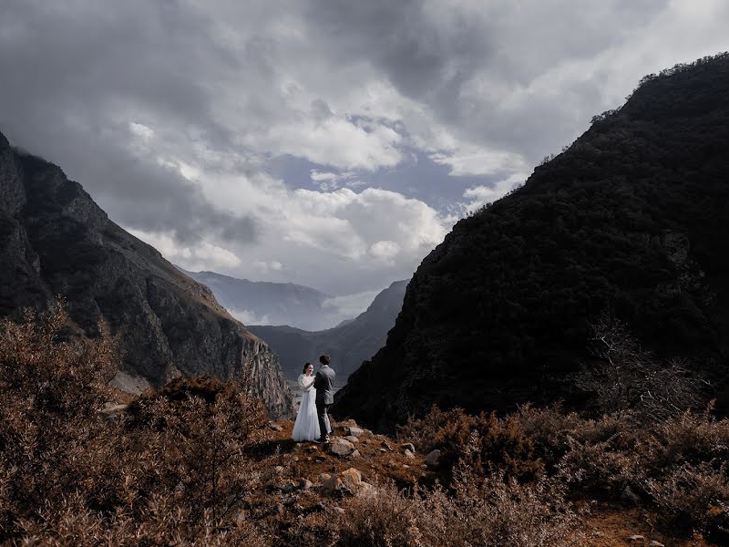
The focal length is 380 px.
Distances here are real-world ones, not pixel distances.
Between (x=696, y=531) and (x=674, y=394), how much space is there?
12.3m

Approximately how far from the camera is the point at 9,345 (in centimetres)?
466

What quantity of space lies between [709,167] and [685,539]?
50.2 metres

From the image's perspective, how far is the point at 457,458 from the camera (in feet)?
26.7

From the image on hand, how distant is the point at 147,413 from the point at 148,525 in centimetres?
710

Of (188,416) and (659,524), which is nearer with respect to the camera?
(188,416)

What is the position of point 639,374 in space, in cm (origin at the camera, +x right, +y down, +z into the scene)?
(1329, 488, 1842)

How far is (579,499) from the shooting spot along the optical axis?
6.96m

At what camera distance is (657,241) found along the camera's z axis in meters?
34.4

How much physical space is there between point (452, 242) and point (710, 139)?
32372 millimetres

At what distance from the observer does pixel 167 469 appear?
4256 mm

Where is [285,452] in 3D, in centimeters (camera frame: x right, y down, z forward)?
(-183, 415, 876)

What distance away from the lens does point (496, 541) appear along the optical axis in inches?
155

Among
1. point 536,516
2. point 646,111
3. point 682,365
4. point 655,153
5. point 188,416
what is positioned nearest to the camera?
point 536,516

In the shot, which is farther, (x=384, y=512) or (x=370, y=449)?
(x=370, y=449)

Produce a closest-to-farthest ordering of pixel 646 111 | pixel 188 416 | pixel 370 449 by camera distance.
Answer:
pixel 188 416, pixel 370 449, pixel 646 111

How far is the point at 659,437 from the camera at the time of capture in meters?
8.65

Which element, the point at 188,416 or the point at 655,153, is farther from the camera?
the point at 655,153

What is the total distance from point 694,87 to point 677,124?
12.9 m

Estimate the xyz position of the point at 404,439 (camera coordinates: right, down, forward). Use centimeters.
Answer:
(121, 510, 1162)

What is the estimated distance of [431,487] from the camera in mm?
7440

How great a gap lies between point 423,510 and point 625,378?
13.3m

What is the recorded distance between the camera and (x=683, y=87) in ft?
189
